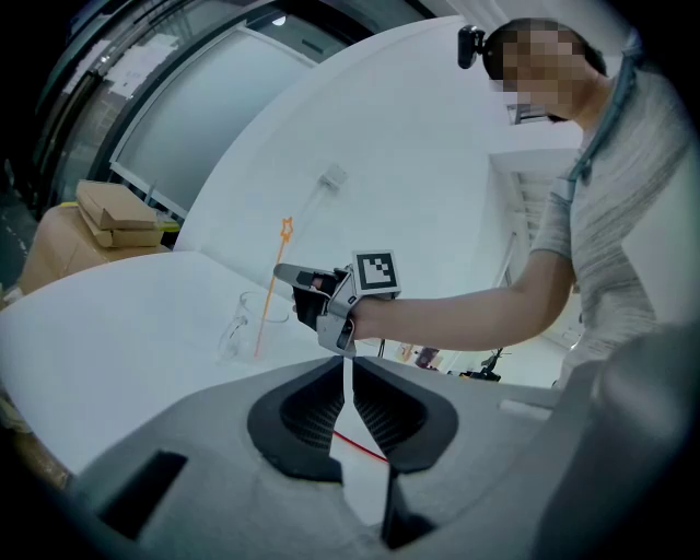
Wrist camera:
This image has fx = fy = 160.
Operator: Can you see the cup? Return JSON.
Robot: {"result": true}
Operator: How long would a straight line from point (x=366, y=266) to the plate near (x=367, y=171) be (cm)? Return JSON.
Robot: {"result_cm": null}
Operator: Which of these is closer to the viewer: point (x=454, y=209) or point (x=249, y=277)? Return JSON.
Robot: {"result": "point (x=249, y=277)"}
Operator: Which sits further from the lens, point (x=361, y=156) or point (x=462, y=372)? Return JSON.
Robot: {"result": "point (x=462, y=372)"}
